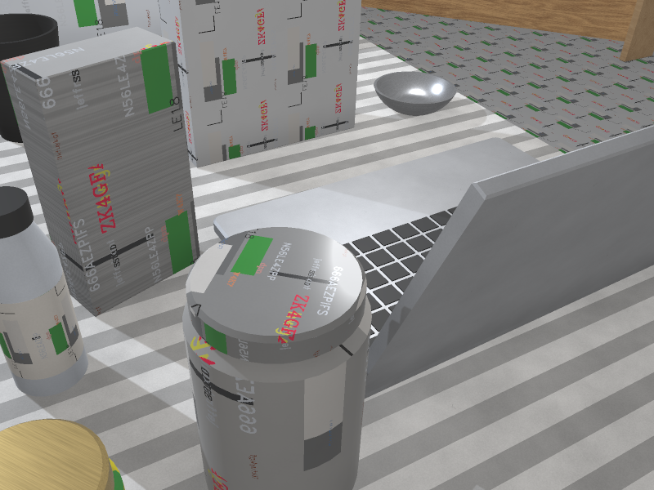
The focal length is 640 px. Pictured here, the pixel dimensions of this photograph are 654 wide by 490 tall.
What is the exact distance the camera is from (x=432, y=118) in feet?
2.318

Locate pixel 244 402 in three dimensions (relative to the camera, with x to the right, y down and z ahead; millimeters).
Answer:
(-33, 63, 255)

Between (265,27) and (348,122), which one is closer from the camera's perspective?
(265,27)

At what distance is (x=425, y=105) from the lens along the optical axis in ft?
2.228

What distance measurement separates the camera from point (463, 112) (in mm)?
722

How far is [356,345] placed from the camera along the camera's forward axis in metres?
0.261

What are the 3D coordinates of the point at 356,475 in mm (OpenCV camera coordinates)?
(15, 120, 331)

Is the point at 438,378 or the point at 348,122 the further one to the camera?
the point at 348,122

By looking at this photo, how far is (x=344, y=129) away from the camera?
0.676 meters

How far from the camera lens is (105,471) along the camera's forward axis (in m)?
0.230

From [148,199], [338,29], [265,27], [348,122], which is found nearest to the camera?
[148,199]

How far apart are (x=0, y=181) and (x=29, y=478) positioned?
42.2cm

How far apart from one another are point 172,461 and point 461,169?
37.3 centimetres

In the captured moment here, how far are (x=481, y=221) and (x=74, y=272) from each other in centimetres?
29.6

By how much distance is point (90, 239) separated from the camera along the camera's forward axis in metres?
0.405

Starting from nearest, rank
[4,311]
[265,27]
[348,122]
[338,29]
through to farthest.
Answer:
[4,311]
[265,27]
[338,29]
[348,122]

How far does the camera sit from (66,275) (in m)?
0.441

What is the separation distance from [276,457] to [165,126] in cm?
23.2

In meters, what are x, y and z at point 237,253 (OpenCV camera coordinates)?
(-0.039, 0.004, 0.278)

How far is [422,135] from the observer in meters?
0.673

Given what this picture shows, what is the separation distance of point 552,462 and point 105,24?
0.785 meters

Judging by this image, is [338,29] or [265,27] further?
[338,29]

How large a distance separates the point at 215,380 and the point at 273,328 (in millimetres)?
36
